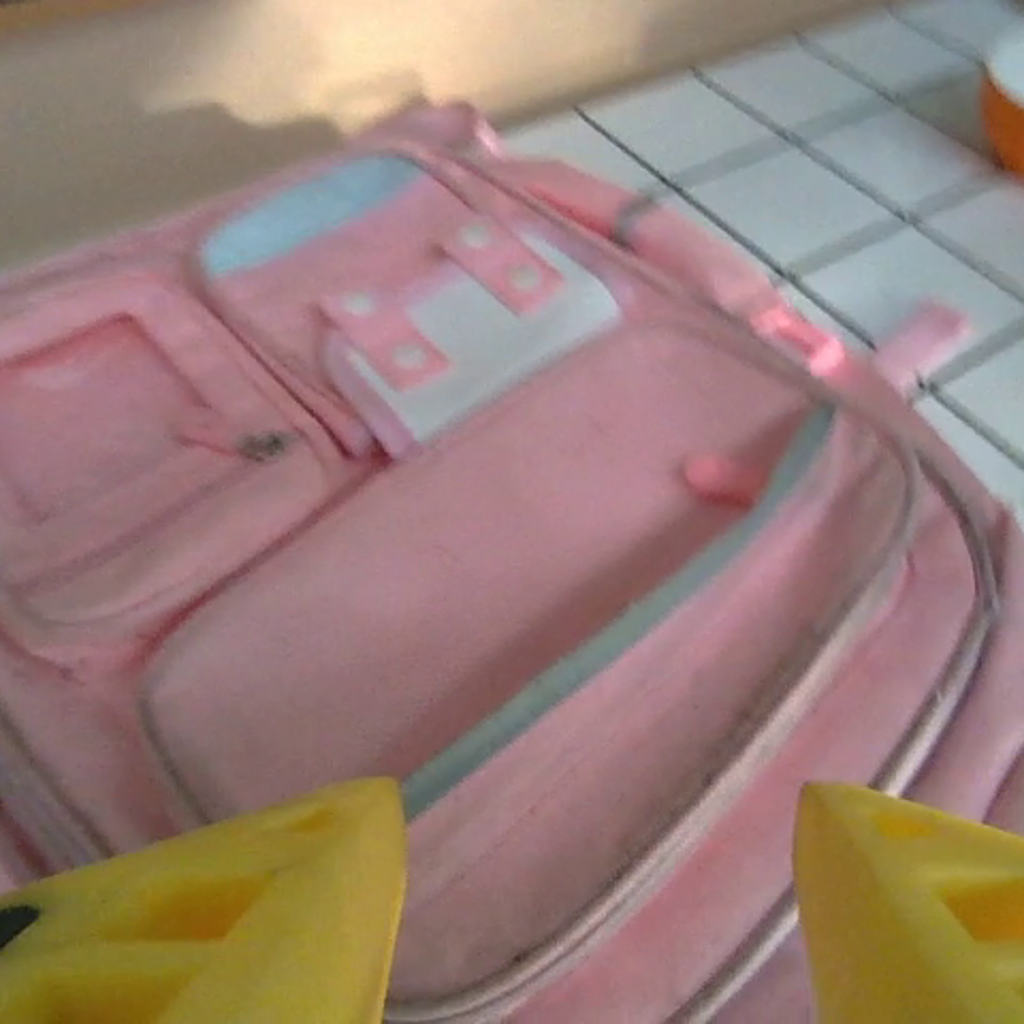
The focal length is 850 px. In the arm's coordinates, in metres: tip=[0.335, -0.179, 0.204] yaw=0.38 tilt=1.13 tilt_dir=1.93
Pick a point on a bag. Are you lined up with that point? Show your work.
Bag: at (547, 555)
Spot straight below the gripper: (562, 1010)
Error right in the image ≈ -0.008 m
Error up in the image ≈ 0.131 m
Image right, in the arm's axes = (cos(yaw), sin(yaw)) = (cos(0.38), sin(0.38)) = (0.929, 0.371)
Image up, in the arm's axes = (-sin(yaw), cos(yaw)) = (-0.371, 0.929)
Move = error right × image right + error up × image up = -0.008 × (0.929, 0.371) + 0.131 × (-0.371, 0.929) = (-0.056, 0.119) m
New position = tip + move = (0.335, -0.179) + (-0.056, 0.119) = (0.279, -0.060) m
Distance to move = √((-0.056)² + 0.119²) = 0.132 m
Lined up (within 0.02 m)? 0.132 ≥ 0.02, so no
